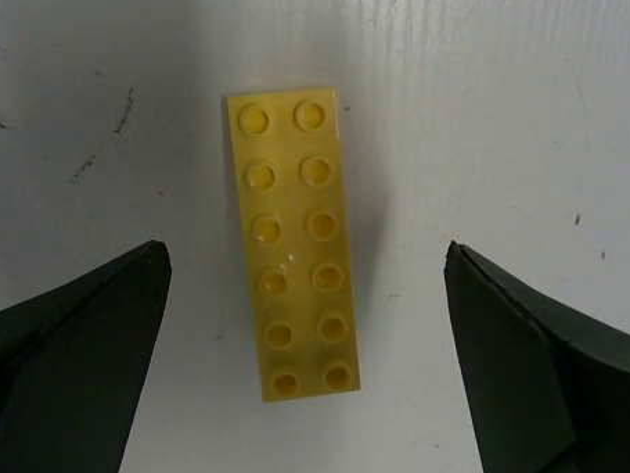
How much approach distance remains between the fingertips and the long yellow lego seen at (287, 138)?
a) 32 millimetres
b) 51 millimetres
a
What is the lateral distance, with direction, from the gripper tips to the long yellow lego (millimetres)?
6 millimetres left
